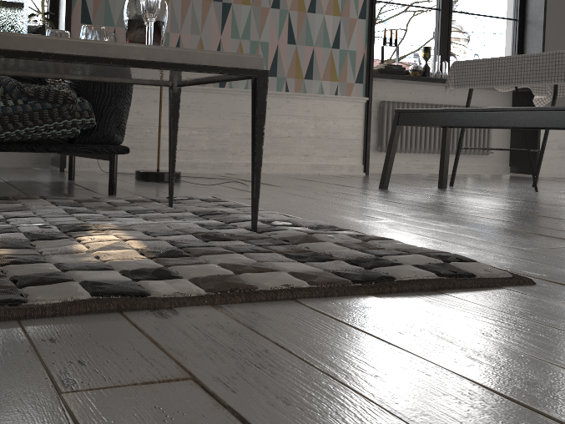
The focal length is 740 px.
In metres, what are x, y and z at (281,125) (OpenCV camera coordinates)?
(-0.01, -0.63, 5.35)

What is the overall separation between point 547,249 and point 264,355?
4.46ft

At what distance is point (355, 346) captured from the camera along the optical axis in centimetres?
106

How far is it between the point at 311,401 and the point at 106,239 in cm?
102

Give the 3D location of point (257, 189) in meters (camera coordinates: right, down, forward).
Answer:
(-0.07, -0.06, 2.03)

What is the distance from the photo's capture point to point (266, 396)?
2.79 ft

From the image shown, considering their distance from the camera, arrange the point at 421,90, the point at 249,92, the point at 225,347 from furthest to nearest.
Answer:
the point at 421,90 → the point at 249,92 → the point at 225,347

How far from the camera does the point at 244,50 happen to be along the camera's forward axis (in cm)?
515

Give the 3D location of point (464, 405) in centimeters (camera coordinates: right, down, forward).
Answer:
(20, 21, 86)

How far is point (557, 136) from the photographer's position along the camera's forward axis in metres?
6.66

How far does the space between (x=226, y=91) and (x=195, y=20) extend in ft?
1.75

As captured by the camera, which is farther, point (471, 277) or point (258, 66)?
point (258, 66)

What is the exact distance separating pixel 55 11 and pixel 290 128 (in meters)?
1.84

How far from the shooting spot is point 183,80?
2.40 metres

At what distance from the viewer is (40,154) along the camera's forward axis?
485 cm

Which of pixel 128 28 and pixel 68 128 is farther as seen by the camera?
pixel 68 128

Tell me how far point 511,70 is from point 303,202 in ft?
5.54

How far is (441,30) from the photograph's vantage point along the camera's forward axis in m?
6.18

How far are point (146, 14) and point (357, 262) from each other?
1.05 metres

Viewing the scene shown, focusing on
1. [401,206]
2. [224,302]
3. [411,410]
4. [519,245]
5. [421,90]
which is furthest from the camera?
[421,90]

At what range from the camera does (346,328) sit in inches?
45.7

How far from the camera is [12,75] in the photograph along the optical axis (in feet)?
7.71

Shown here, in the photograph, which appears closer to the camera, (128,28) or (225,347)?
(225,347)
